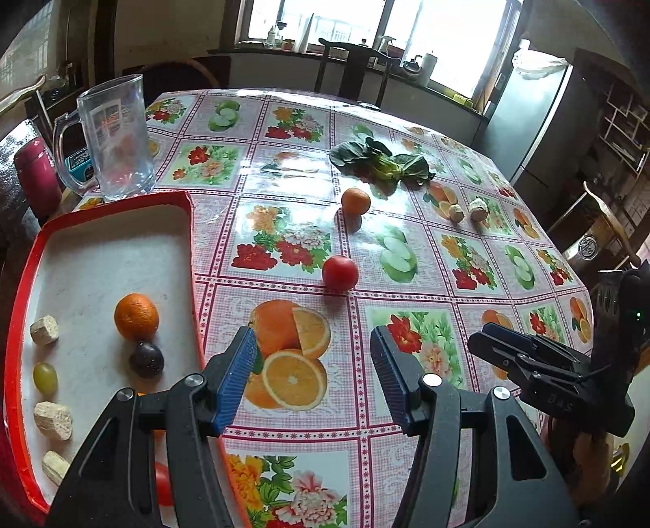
Distance of pixel (488,202) from the lens? 39.8 centimetres
Would you say pixel (386,206) or the red tomato located at (340,273) is farther from the camera? (Use "not visible" if it's out of view.) pixel (386,206)
distance the dark plum located at (146,358) and pixel (369,288)
(Use "not visible" if it's out of view.) 20.0 centimetres
Measure the red-rimmed white tray located at (184,244) to pixel (225,330), straight line. (Use "not visible" if it's out of view.) 9.6 centimetres
Measure how far pixel (386,331) and pixel (218,176) are from each other. 28.5 centimetres
Find an orange and give the pixel. (Use "not visible" if it's out of view.) (356,201)
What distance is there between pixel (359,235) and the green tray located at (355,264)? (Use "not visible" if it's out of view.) not visible
